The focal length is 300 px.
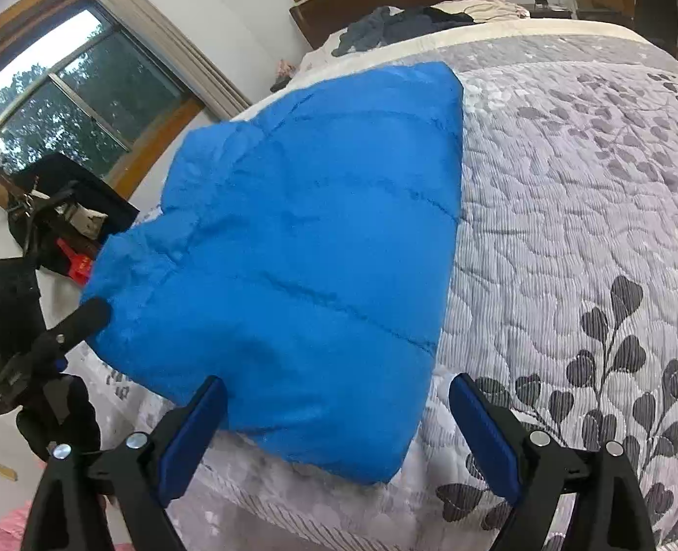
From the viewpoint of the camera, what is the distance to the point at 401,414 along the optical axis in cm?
10.6

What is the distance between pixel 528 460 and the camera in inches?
2.26

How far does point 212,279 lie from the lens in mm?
134

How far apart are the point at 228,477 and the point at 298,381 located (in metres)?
0.164

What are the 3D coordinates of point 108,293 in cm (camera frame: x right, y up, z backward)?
(-14.1, -0.8, -14.4)

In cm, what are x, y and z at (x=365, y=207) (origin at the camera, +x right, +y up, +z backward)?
(1.2, 3.1, -13.5)

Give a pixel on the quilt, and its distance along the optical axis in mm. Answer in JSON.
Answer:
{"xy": [582, 205], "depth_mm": 155}

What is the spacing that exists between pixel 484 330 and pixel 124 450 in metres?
0.175

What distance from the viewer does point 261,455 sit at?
0.185m

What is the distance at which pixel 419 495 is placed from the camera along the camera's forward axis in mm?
124

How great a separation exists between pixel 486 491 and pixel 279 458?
137 millimetres

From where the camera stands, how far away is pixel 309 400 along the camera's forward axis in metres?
0.100

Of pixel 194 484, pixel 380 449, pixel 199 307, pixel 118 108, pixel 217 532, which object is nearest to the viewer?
pixel 380 449

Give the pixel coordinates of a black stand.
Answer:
[4,298]

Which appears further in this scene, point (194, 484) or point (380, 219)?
point (194, 484)

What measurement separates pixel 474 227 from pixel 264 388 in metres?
0.171

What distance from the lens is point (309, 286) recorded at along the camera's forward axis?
0.385 ft

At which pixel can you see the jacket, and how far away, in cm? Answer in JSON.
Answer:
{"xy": [317, 234], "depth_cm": 13.1}

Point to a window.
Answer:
[68, 93]

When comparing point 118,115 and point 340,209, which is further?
point 118,115

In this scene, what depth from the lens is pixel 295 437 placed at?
100 millimetres
